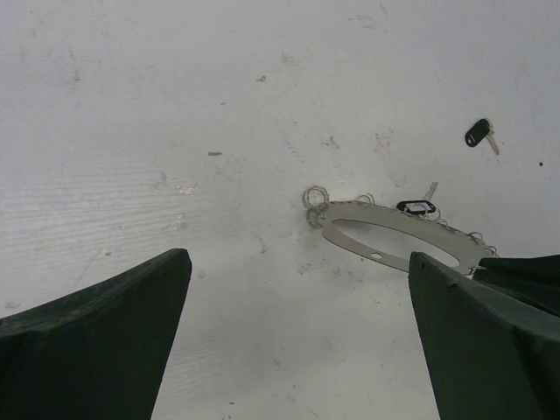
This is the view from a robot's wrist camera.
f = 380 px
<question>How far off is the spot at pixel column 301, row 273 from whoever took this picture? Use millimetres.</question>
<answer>373 mm.</answer>
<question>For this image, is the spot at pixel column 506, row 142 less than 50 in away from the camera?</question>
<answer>Yes</answer>
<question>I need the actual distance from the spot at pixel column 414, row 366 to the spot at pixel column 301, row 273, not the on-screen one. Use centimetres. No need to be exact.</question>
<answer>Approximately 17 cm.</answer>
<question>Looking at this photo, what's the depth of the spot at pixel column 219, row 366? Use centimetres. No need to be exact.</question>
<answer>Roughly 34 cm.</answer>
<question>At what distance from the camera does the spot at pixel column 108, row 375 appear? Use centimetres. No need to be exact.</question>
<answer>9 cm or so.</answer>
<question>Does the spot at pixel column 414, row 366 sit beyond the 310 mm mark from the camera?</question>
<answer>Yes</answer>
